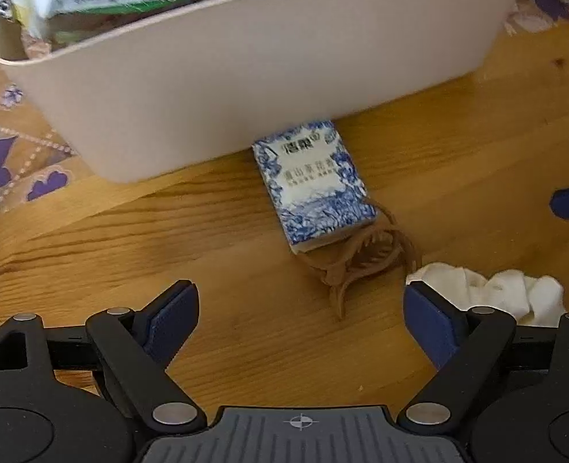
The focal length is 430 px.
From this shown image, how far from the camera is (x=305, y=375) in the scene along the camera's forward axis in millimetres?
194

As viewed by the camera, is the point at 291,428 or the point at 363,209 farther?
the point at 363,209

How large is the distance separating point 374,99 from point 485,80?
10.9 cm

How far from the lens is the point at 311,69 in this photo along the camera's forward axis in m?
0.186

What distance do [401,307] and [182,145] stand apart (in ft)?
0.451

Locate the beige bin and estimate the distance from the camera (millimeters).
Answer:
[281,51], 169 millimeters

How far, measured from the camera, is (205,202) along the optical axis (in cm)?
23.1

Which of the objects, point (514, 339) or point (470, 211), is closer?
point (514, 339)

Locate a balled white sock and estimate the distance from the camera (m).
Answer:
[493, 290], 0.185 m

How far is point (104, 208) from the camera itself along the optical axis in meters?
0.229

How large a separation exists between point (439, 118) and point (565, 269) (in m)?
0.124

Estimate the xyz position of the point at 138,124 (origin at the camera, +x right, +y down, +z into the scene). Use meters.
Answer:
(-0.068, -0.048, 0.186)

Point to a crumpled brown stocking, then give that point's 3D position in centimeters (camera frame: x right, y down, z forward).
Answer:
(361, 264), at (3.7, 1.6, 20.3)

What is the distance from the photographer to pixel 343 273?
7.85 inches

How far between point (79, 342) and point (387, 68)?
189mm

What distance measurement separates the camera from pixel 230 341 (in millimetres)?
201

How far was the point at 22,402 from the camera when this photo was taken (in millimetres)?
60

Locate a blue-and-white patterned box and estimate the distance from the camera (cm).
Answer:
[315,186], 21.2 cm

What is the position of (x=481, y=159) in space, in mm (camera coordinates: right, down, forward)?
(122, -43, 243)

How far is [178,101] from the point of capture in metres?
0.180

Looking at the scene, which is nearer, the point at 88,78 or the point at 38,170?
the point at 88,78
